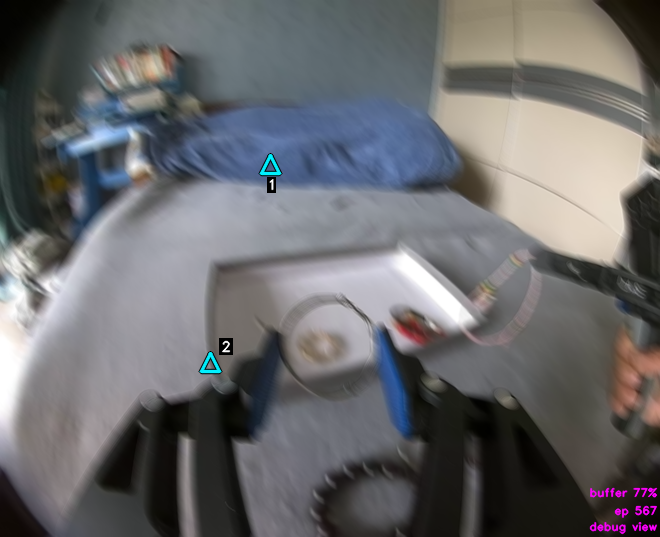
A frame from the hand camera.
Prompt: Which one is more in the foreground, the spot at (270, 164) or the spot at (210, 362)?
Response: the spot at (210, 362)

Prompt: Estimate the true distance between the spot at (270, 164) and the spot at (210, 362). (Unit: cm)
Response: 81.6 cm

